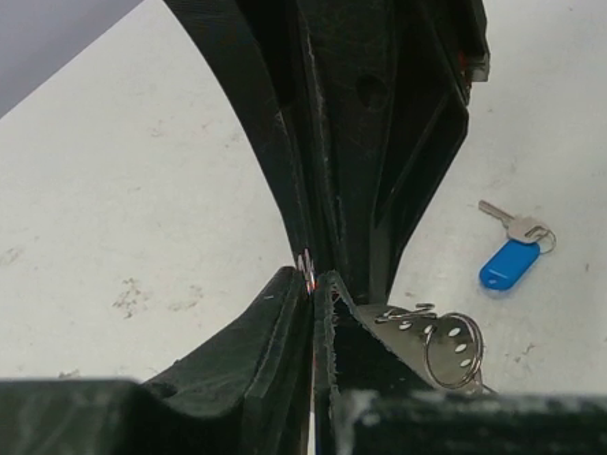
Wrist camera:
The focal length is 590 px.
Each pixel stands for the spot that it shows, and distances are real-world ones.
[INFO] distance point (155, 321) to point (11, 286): 14.6 centimetres.
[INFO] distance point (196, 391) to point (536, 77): 49.5 centimetres.
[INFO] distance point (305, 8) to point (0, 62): 72.8 centimetres.
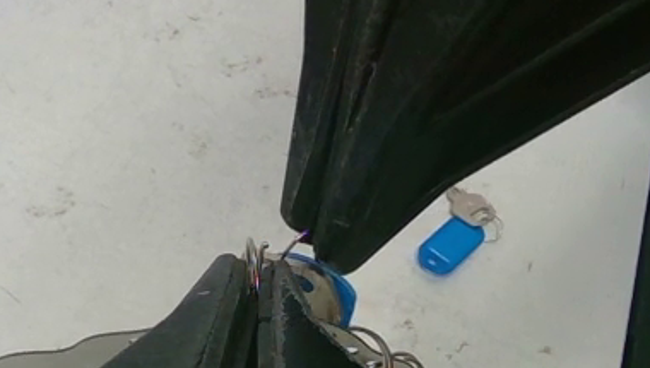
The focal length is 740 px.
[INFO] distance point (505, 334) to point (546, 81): 27.1 centimetres.
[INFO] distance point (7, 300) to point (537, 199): 30.1 centimetres.
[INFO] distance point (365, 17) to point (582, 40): 4.0 centimetres.
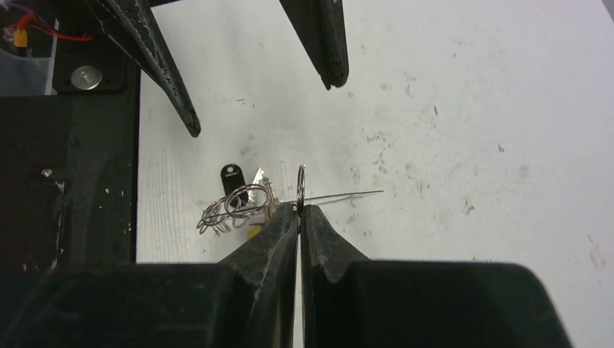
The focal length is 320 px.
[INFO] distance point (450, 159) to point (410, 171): 5.6 centimetres.
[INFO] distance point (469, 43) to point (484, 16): 6.5 centimetres.
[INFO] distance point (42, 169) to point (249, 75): 23.1 centimetres.
